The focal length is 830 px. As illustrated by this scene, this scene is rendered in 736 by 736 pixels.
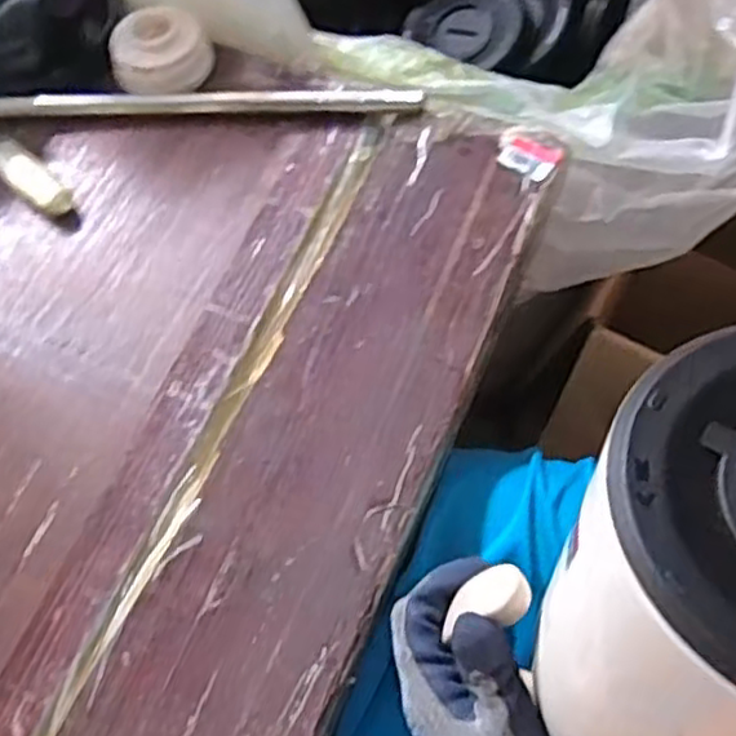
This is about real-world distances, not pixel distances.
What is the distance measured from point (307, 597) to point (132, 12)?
437 millimetres

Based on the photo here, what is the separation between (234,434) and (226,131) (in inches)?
9.17

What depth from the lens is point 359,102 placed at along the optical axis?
1.916 ft

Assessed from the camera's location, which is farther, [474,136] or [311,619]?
[474,136]

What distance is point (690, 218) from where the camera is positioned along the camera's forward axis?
0.614 metres

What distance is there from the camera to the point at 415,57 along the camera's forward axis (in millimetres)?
644

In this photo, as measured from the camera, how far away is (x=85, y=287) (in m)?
0.532

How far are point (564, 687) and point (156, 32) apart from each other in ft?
1.673

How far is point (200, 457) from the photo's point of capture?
0.471m

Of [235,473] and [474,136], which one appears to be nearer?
[235,473]

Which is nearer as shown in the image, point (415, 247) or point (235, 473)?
point (235, 473)

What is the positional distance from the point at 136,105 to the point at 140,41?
43 millimetres

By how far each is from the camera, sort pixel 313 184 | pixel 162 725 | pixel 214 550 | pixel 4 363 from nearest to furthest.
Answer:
1. pixel 162 725
2. pixel 214 550
3. pixel 4 363
4. pixel 313 184

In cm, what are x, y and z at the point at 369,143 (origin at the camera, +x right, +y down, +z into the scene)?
(0.1, -15.2, 57.9)

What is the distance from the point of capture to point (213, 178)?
0.571m

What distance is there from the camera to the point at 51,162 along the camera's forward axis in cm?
58.0

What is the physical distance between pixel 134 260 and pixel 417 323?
18.8cm

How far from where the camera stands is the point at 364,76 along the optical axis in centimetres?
63.1

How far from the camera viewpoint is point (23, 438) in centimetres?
48.4

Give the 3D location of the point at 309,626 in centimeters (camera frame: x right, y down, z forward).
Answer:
(-3.1, 13.5, 42.1)

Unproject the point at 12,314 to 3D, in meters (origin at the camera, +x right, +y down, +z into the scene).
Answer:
(-0.224, -0.033, 0.521)

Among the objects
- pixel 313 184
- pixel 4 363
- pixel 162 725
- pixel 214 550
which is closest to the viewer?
pixel 162 725

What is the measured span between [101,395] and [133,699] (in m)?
0.179
